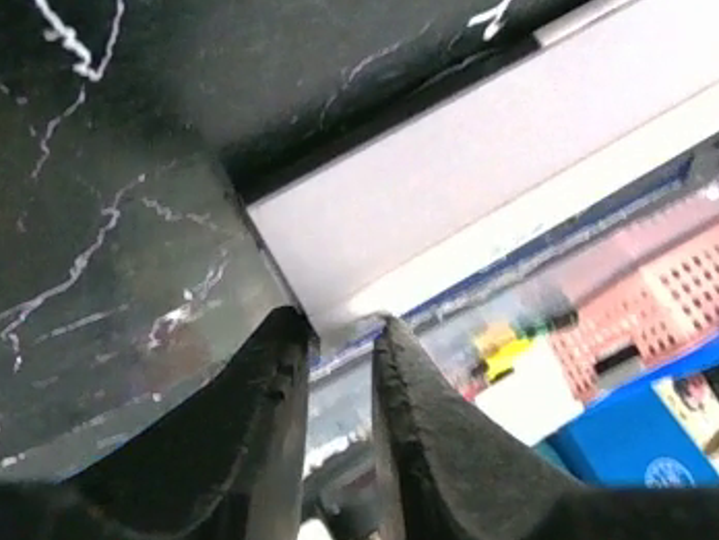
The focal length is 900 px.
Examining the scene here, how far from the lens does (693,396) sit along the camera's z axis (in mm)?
2931

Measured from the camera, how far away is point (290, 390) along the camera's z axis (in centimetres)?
12.1

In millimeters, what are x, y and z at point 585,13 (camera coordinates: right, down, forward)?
(35, -40, 136)

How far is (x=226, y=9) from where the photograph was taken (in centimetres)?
8.8

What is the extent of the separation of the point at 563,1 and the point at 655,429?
109.83 inches

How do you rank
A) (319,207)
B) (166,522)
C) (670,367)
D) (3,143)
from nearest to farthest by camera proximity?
(166,522) → (3,143) → (319,207) → (670,367)

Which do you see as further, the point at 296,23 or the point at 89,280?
the point at 89,280

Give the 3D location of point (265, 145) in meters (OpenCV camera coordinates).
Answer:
(-0.013, -0.017, 0.123)

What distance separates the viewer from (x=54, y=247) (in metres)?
0.116

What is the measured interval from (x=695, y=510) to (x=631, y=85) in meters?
0.110

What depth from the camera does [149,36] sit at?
0.085 meters

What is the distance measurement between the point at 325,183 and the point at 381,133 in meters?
0.011

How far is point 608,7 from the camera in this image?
0.136 m

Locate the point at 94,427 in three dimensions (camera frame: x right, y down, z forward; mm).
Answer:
(-65, 38, 220)

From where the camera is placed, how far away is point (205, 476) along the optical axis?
81mm

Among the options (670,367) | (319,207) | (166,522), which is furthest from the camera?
(670,367)

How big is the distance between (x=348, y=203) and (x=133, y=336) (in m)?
0.062

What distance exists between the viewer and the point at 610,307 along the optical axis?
2.807 feet

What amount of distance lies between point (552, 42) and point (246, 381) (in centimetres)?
7.0

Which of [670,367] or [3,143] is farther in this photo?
[670,367]

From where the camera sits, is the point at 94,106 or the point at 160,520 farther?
the point at 94,106

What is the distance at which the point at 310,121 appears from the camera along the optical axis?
0.406 ft

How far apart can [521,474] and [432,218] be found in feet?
0.178
